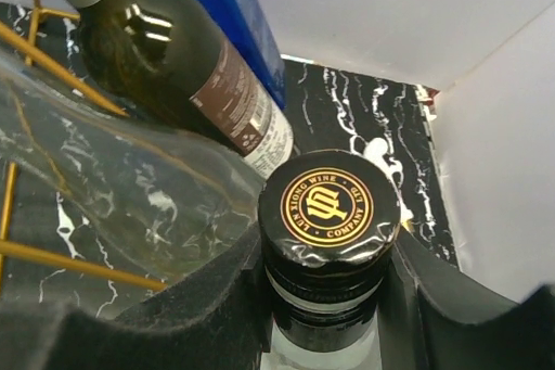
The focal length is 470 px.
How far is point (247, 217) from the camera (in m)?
0.261
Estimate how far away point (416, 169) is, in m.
0.540
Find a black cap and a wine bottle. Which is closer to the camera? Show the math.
Black cap: pixel (327, 200), depth ≈ 10.9 cm
Wine bottle: pixel (162, 56), depth ≈ 24.9 cm
Comparison: 10.9 < 24.9
Answer: black cap
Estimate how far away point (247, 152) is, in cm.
32.8
